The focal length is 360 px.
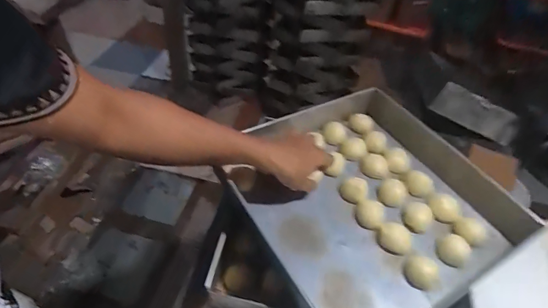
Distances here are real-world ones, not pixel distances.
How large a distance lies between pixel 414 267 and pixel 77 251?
1612mm

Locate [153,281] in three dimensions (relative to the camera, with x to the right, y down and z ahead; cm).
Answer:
(-54.0, 57.2, 160.7)

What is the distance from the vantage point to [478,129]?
196.4cm

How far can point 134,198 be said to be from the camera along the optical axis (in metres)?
2.052

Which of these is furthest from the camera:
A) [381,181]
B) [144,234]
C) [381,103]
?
[144,234]

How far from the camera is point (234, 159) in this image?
0.551 metres

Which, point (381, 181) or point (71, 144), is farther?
point (71, 144)

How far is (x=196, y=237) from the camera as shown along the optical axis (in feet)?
5.712

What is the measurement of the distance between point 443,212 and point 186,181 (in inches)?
62.93

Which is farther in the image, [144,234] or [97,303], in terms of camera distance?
[144,234]

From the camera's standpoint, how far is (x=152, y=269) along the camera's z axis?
165.6cm

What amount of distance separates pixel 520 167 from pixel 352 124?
5.596 ft

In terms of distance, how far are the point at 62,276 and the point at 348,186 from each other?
1.471 metres

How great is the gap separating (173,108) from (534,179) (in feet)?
7.244

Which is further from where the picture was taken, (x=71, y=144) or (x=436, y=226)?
(x=71, y=144)

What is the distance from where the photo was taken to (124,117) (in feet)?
1.517

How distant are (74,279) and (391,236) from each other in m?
1.500

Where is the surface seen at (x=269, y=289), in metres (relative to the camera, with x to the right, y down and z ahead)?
(-0.008, 0.225, 0.596)

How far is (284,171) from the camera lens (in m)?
0.588

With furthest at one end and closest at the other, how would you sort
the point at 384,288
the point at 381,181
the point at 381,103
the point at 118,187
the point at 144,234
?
the point at 118,187 > the point at 144,234 > the point at 381,103 > the point at 381,181 > the point at 384,288

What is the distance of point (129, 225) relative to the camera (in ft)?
6.292

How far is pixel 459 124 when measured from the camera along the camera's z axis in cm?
198.6

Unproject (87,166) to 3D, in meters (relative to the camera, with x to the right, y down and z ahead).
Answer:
(-0.978, 0.065, 1.886)
